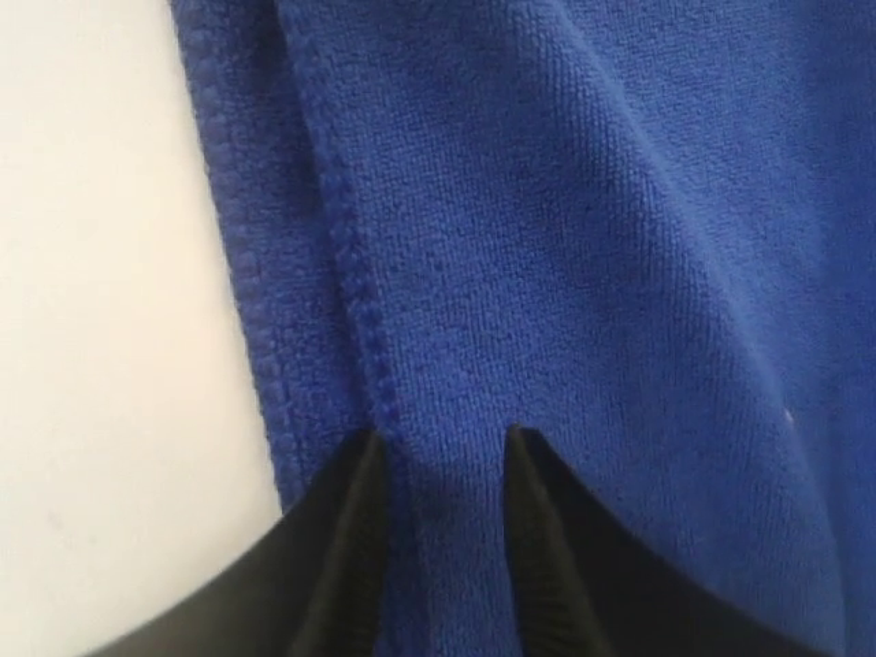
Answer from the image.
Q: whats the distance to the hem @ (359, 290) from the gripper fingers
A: 1.4 inches
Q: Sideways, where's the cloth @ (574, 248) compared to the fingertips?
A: right: 1.0 inches
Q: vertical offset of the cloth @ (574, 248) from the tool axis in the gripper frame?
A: up: 1.4 inches
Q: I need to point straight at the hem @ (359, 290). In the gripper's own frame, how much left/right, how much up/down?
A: left: 0.6 inches; up: 1.2 inches
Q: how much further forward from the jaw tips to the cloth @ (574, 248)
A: 1.1 inches
